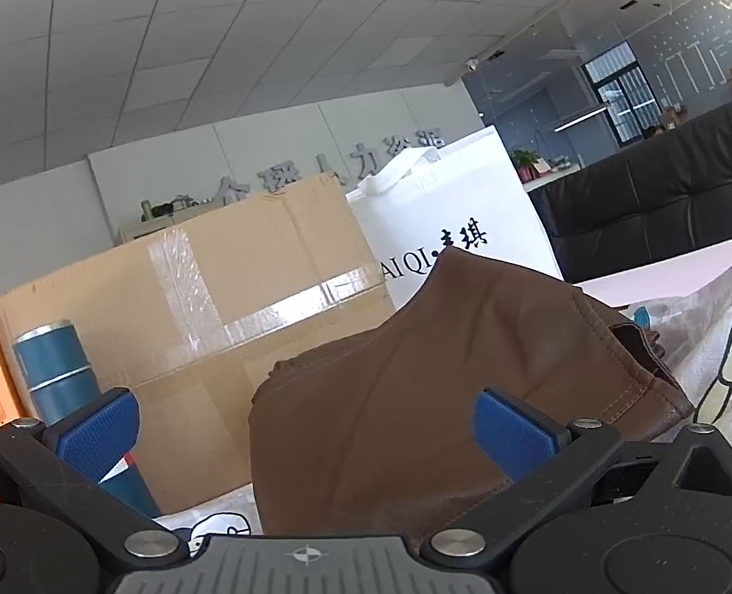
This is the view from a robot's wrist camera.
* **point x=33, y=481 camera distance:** 6cm.
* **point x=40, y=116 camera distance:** 269cm.
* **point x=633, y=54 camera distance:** 504cm.
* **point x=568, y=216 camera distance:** 173cm.
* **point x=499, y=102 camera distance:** 554cm.
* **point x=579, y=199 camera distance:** 166cm.
